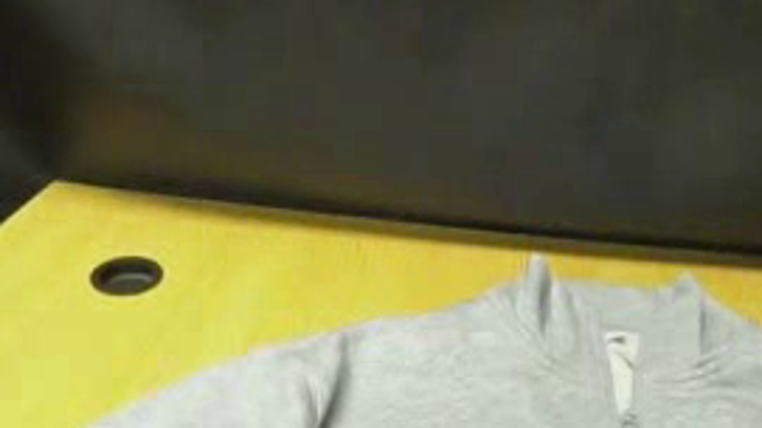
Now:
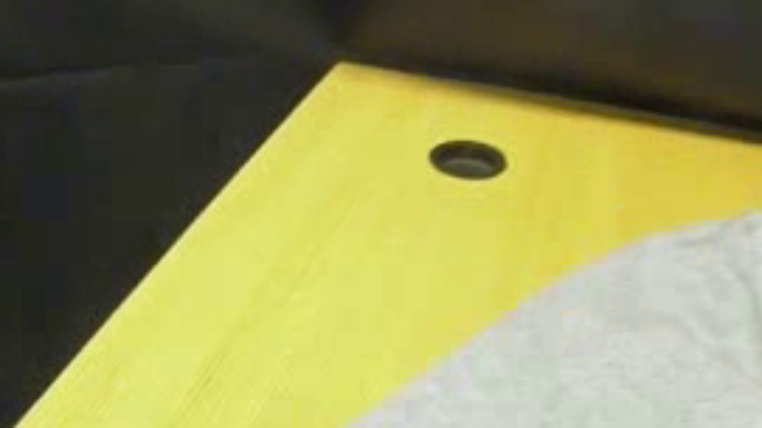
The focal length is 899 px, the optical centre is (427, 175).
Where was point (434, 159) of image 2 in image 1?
[96, 276]
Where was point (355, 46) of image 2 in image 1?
[62, 166]
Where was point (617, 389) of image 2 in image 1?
out of view
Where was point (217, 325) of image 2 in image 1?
out of view
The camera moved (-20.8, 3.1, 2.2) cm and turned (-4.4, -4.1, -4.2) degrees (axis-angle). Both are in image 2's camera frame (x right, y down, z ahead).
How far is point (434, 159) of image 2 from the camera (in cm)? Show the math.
Same point in image 1: (96, 276)
Lens distortion: too large to triangulate
Estimated depth ≈ 61.0 cm
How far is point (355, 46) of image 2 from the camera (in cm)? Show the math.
Same point in image 1: (62, 166)
Lens distortion: too large to triangulate
Estimated depth ≈ 72.5 cm
